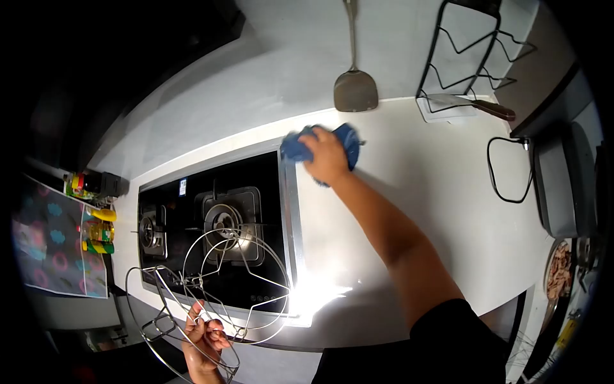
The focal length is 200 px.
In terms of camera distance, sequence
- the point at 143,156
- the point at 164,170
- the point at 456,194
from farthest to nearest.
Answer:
1. the point at 143,156
2. the point at 164,170
3. the point at 456,194

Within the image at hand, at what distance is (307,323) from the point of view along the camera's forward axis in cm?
40.9

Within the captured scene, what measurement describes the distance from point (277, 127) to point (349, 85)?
23.4 centimetres

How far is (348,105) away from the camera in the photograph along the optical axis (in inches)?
15.23

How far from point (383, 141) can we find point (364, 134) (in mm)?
51

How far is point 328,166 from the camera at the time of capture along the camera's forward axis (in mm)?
397

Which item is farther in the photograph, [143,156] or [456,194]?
[143,156]

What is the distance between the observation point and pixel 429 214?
0.374 meters

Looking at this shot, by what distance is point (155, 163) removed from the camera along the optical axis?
658mm

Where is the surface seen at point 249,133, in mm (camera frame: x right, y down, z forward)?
(-172, -167, 535)

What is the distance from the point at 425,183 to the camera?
0.393m

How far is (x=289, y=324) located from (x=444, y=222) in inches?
17.44

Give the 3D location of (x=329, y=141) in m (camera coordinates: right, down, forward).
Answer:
(0.045, -0.107, 0.416)

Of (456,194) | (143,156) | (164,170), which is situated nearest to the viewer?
(456,194)

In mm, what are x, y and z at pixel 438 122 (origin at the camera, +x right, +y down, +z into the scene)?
(331, -176, 400)

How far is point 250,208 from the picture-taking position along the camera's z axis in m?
0.478

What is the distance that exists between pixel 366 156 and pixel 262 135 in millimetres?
283

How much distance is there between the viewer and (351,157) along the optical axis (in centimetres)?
44.0

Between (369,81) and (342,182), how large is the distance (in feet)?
0.704

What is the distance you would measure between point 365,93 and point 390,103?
0.433 feet

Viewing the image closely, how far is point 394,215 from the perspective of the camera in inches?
11.67

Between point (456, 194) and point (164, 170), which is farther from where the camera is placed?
point (164, 170)
